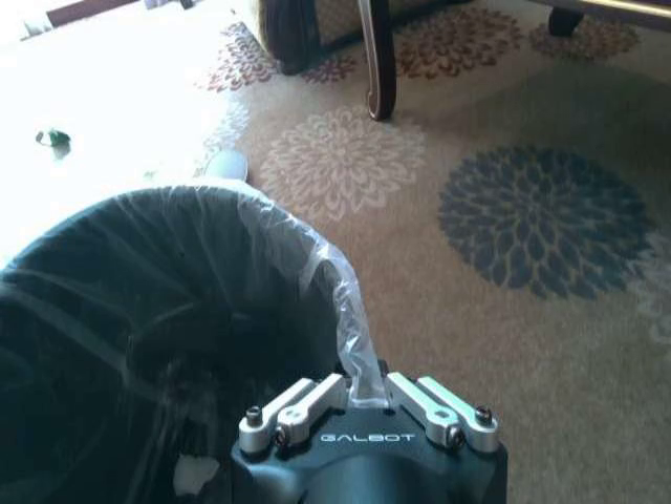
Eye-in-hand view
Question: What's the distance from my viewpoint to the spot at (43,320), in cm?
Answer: I'd say 19.9cm.

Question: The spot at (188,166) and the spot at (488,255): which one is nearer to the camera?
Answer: Should be the spot at (488,255).

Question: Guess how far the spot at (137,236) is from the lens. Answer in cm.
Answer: Depth: 21.7cm.

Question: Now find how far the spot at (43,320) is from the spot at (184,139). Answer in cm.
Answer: The distance is about 104.0cm.

